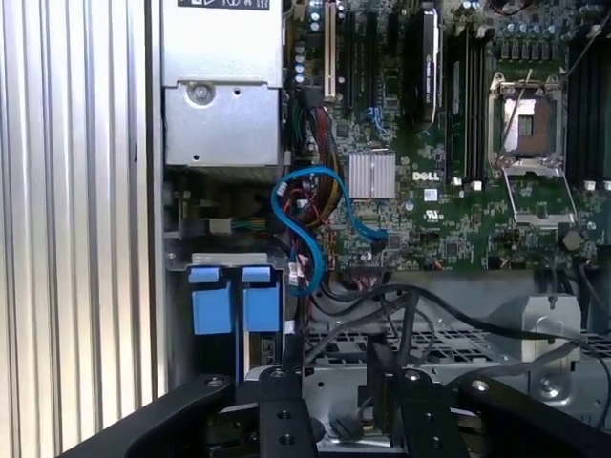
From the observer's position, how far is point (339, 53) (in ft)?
1.148

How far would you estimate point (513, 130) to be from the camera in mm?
368

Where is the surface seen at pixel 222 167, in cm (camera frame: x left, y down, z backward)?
(4.7, -3.8, -21.6)

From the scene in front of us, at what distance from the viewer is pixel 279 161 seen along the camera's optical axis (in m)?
0.219

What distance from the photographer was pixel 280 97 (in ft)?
0.704

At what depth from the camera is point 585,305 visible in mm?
386

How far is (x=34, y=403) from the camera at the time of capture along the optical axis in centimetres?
36.6

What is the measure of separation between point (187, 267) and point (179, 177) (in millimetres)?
56

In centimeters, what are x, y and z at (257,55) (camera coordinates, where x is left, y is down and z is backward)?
(2.6, -9.9, -20.8)

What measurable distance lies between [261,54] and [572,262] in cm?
36.7

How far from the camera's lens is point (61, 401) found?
368 mm

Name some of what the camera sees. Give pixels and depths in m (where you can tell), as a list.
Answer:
- blue wire (311, 245)
- motherboard (430, 190): 0.366 m

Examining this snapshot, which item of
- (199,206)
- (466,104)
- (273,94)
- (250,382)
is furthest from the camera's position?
(466,104)

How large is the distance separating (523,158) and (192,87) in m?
0.317

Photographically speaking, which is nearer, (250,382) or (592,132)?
(250,382)

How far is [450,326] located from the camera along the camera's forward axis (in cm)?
38.5

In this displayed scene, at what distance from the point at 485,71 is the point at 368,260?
0.699 ft

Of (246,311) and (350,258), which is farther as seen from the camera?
(350,258)
